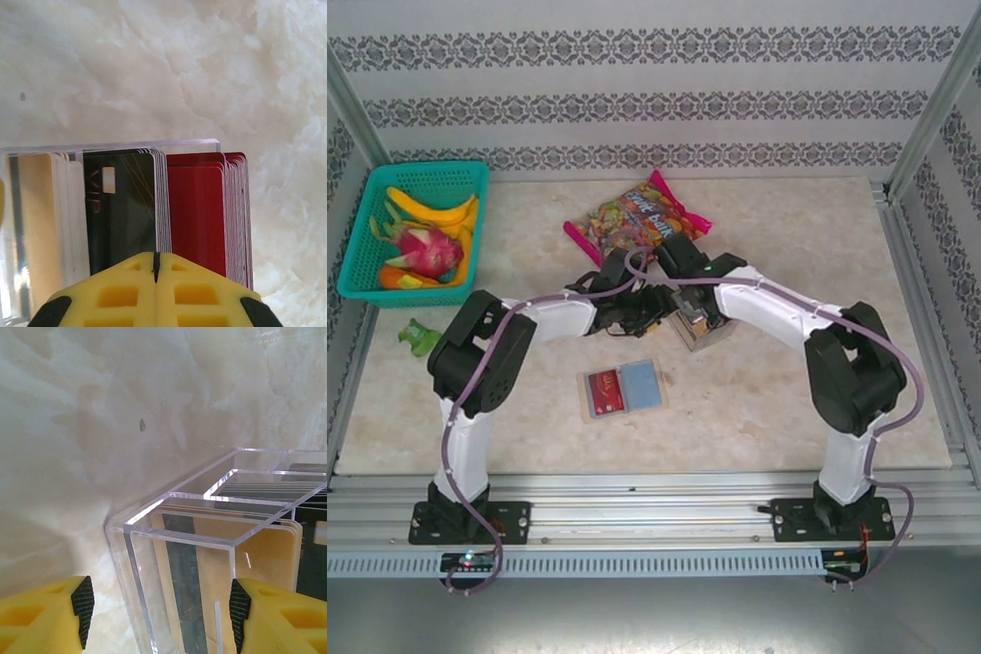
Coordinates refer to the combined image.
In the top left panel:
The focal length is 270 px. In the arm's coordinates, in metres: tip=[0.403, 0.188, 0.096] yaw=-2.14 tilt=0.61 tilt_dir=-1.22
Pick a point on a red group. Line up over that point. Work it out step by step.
Red group: pixel (199, 211)
Going straight down, the gripper lands at: (138, 252)
Gap right in the image ≈ 0.026 m
Gap up in the image ≈ 0.017 m
Image right, in the arm's axes = (cos(yaw), sin(yaw)) = (cos(-2.14), sin(-2.14)) = (-0.539, -0.842)
Image up, in the arm's axes = (-sin(yaw), cos(yaw)) = (0.842, -0.539)
Move = gap right × image right + gap up × image up = 0.026 × (-0.539, -0.842) + 0.017 × (0.842, -0.539) = (0.000, -0.031) m
Goal = tip + move = (0.403, 0.188) + (0.000, -0.031) = (0.403, 0.157) m
Length of the move = √(0.000² + (-0.031)²) = 0.031 m
Lined up before the move (within 0.02 m)? 0.031 ≥ 0.02, so no
